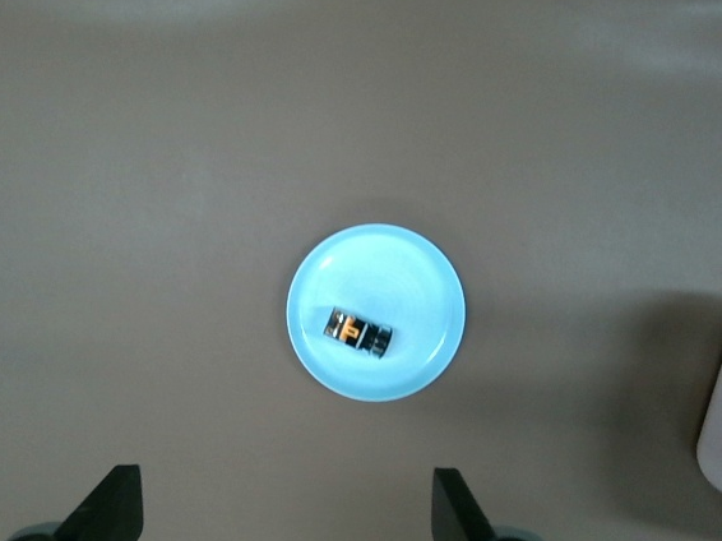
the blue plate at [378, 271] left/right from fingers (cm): 7.4 right
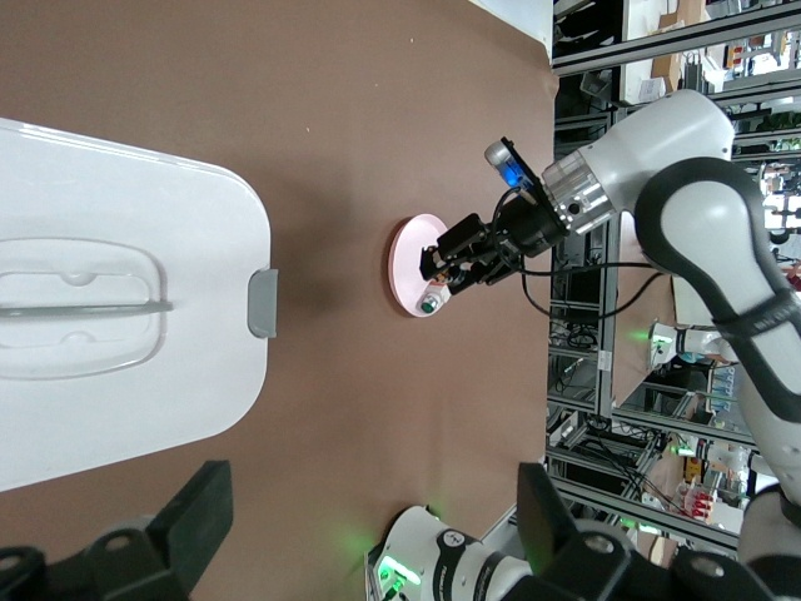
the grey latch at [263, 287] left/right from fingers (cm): 12.0 left
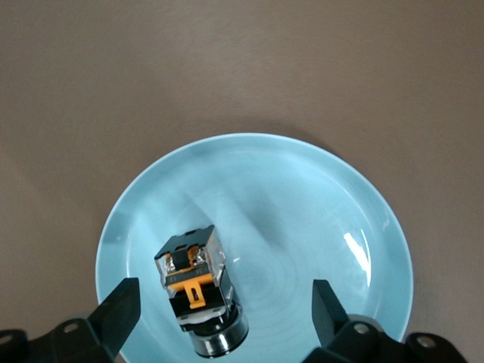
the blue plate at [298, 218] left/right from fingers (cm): 4.3 right
